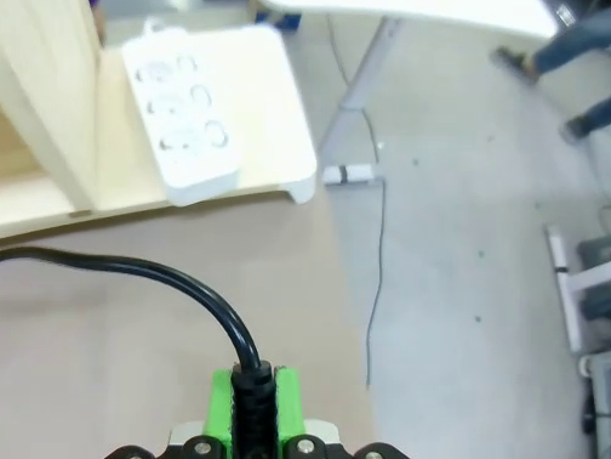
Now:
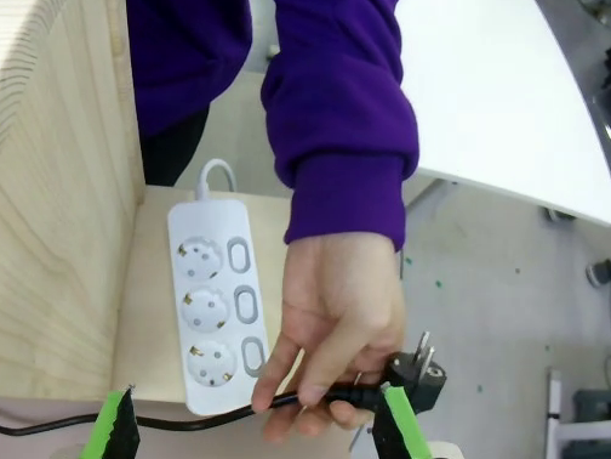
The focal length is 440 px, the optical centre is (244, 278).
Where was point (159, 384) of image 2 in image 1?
[141, 190]
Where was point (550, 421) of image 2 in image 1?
[560, 276]
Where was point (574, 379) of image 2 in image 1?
[572, 232]
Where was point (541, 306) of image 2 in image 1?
[521, 167]
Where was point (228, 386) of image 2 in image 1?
[199, 160]
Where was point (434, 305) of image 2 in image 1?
[416, 181]
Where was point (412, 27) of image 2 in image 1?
out of view
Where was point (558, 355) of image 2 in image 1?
[550, 211]
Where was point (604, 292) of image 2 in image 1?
[582, 147]
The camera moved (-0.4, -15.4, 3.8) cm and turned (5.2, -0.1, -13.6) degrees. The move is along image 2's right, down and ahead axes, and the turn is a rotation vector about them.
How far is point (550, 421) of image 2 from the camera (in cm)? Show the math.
Same point in image 1: (560, 276)
Lens distortion: too large to triangulate
Depth ≈ 135.9 cm
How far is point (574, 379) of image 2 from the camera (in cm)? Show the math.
Same point in image 1: (572, 232)
Lens distortion: too large to triangulate
Depth ≈ 146.1 cm
